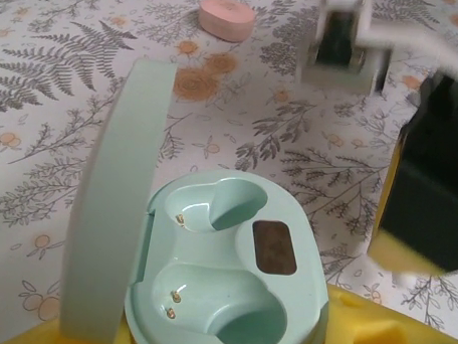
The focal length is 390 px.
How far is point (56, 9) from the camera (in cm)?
40.2
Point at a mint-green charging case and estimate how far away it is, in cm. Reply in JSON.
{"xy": [230, 297], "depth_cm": 7.7}
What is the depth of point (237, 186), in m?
0.105
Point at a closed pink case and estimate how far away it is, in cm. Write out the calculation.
Location: (228, 17)
Edge pixels: (199, 9), (252, 27)
Size in pixels = sqrt((252 - 199)**2 + (27 - 9)**2) = 56 px
Actual size ~ 5.6 cm
Distance from the camera = focal length * actual size / size in pixels = 390 * 5.6 / 56 = 39.0 cm
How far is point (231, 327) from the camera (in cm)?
7.5
